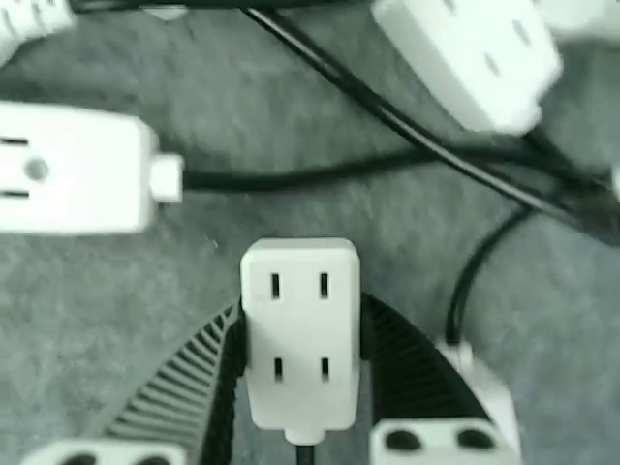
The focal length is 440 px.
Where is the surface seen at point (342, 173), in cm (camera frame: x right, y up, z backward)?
(1.0, 1.8, -13.1)

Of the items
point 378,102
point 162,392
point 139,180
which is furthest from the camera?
point 378,102

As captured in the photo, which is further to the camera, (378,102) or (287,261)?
(378,102)

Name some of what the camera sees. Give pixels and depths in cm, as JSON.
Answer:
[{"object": "white outlet", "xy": [301, 281], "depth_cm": 10.9}]

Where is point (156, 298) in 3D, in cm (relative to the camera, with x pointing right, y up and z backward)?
(-4.5, -1.9, -12.8)

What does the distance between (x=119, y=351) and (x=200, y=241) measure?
39mm

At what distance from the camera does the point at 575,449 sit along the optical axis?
15.6cm

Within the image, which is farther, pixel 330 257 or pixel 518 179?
pixel 518 179

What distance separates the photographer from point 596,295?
0.151m

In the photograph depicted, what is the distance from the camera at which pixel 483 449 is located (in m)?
0.072

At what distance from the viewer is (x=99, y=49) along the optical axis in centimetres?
12.0

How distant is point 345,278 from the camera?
0.355ft

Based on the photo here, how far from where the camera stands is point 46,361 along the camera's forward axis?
0.410 ft

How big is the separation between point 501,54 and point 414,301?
0.249 feet

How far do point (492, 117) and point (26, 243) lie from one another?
0.134m

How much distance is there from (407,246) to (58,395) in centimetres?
11.3

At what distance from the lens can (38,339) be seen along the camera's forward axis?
4.89 inches

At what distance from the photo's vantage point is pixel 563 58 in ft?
0.467
